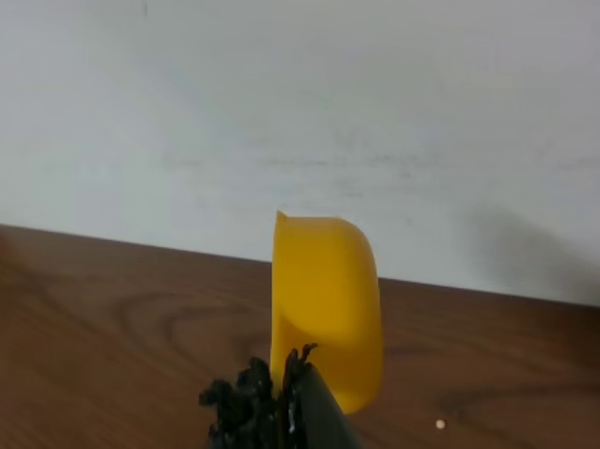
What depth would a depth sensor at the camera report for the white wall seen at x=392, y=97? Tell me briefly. Around 13.2 inches.
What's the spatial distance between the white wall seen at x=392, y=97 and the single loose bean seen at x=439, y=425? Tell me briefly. Looks like 9.2 inches.
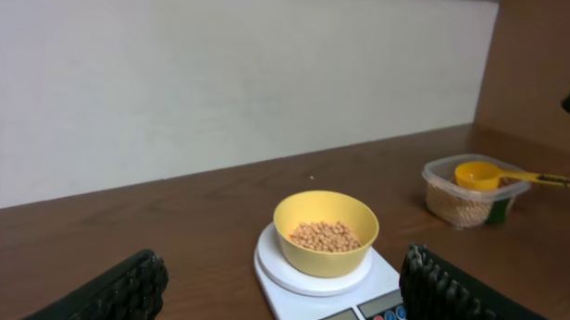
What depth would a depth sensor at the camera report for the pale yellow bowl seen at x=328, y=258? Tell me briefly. Around 11.6 inches.
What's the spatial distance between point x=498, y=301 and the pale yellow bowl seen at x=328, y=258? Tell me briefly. Looks like 9.5 inches.
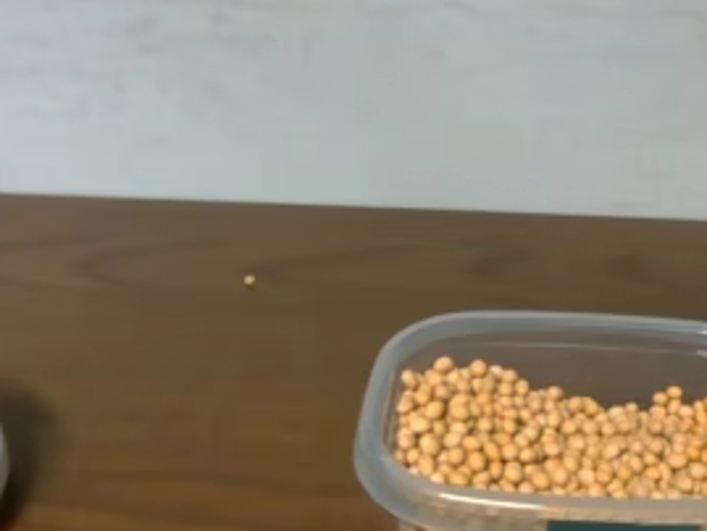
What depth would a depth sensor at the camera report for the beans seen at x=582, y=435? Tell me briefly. Around 11.7 inches.
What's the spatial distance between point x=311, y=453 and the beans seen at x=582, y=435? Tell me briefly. Looks like 5.1 inches.
